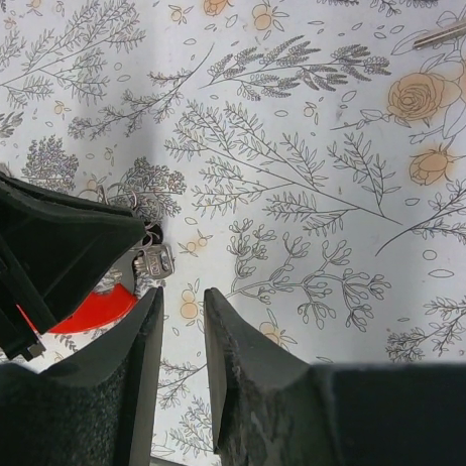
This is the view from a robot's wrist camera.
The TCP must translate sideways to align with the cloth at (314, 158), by 7.8 cm to the right.
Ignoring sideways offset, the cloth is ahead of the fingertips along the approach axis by 11.2 cm.
